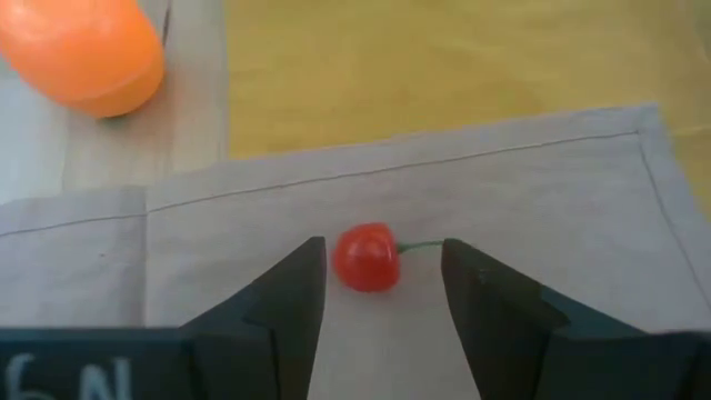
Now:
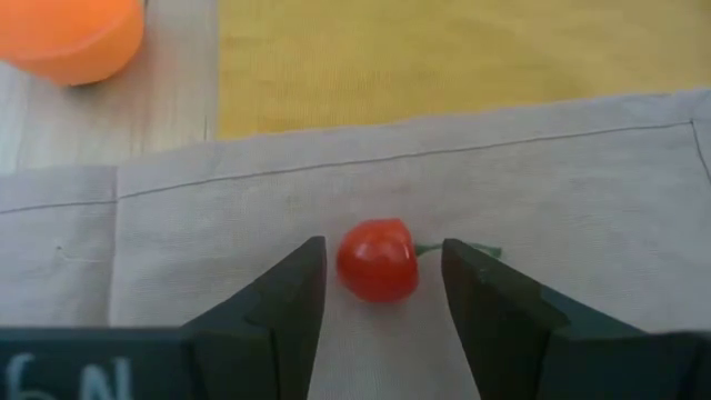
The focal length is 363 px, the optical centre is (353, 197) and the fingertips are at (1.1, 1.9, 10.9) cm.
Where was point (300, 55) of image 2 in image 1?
[298, 83]
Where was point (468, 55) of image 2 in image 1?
[446, 78]
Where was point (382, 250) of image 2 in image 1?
[370, 249]
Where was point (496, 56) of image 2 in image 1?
[470, 78]
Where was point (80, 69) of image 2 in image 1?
[111, 105]
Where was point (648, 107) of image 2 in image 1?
[599, 119]
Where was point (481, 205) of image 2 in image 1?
[459, 208]
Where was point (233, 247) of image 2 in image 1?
[247, 248]
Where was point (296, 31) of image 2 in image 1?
[293, 63]
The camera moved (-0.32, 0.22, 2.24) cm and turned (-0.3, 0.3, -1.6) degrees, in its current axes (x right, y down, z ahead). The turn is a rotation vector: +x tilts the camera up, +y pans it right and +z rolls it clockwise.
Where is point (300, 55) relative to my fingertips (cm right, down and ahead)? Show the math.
In image 1: (298, 83)
Lens distortion: small
Corrected for the turn = (298, 83) rotated by (0.3, -0.3, 1.6) degrees = (299, 79)
Parallax in y = 79 - 55 = 24 px
Pixels from centre = 79 - 197 = -118 px
Depth = (focal length * move down - pixels from centre * move ahead) / parallax = (363 * 0.22 - (-118) * 2.24) / 24 = (79.86 - (-264.32)) / 24 = 344.18 / 24 = 14.3 cm
Right of the camera = (x - centre x) * depth / focal length = (300 - 353) * 14.3 / 363 = -2.1 cm
Down from the camera = (y - centre y) * depth / focal length = (55 - 197) * 14.3 / 363 = -5.6 cm
From the fingertips = (right, down, depth) - fingertips = (-2.1, -5.6, 14.3) - (1.1, 1.9, 10.9) = (-3.2, -7.5, 3.4) cm
Between the fingers? no
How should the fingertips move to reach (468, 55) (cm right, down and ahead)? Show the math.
In image 1: (446, 78)
Lens distortion: small
Corrected for the turn = (446, 78) rotated by (0.3, -0.3, 1.6) degrees = (447, 79)
Parallax in y = 79 - 55 = 24 px
Pixels from centre = 79 - 197 = -118 px
Depth = (focal length * move down - pixels from centre * move ahead) / parallax = (363 * 0.22 - (-118) * 2.24) / 24 = (79.86 - (-264.32)) / 24 = 344.18 / 24 = 14.3 cm
Right of the camera = (x - centre x) * depth / focal length = (468 - 353) * 14.3 / 363 = 4.5 cm
Down from the camera = (y - centre y) * depth / focal length = (55 - 197) * 14.3 / 363 = -5.6 cm
From the fingertips = (right, down, depth) - fingertips = (4.5, -5.6, 14.3) - (1.1, 1.9, 10.9) = (3.4, -7.5, 3.4) cm
Between the fingers? no
